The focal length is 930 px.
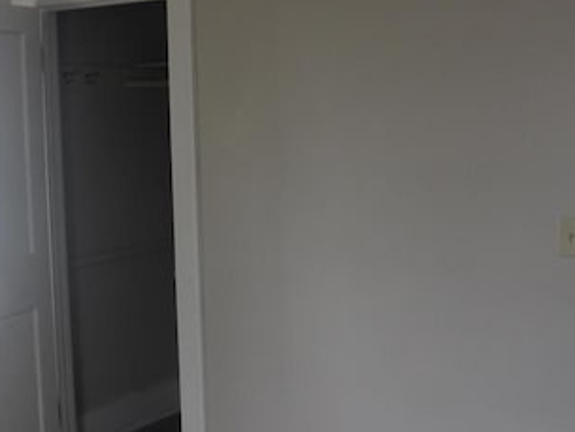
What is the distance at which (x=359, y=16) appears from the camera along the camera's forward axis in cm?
328

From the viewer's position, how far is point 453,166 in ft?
10.4

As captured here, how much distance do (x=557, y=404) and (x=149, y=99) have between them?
8.86ft

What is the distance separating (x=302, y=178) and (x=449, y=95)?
634mm

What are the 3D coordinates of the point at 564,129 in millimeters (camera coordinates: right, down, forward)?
(885, -277, 2977)

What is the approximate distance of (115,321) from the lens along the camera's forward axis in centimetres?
468

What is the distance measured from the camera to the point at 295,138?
3446 mm

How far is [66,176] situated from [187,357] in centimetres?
118

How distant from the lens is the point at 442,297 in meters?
3.22

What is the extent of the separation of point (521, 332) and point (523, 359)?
0.09 metres

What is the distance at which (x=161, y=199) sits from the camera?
4987mm

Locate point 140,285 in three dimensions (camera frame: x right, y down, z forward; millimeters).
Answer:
(-763, 362, 4836)

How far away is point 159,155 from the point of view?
4.93 metres

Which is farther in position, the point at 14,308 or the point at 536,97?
the point at 14,308

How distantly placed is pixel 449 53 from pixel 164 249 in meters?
2.34

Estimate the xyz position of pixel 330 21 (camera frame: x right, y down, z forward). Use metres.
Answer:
(0.16, -0.70, 3.33)

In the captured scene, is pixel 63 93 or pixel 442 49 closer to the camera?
pixel 442 49

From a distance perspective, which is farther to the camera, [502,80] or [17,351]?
[17,351]

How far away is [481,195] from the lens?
3.13 m

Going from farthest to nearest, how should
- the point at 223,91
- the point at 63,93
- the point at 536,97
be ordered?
the point at 63,93, the point at 223,91, the point at 536,97

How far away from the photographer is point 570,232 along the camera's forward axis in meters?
3.00

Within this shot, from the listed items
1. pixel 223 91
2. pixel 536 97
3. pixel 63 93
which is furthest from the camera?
pixel 63 93

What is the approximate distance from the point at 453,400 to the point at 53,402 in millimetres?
1823
